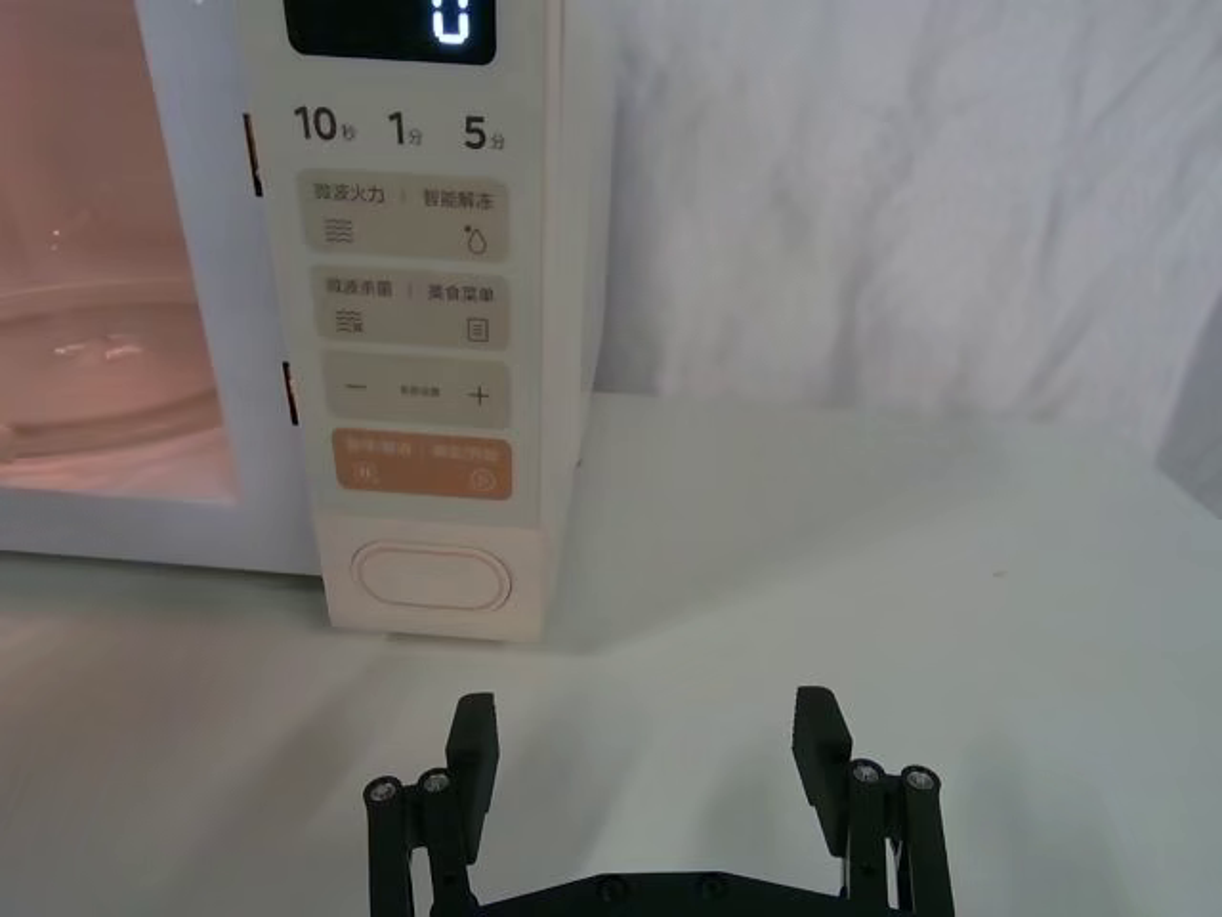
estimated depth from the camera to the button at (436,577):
26.5 centimetres
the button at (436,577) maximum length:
5.6 centimetres
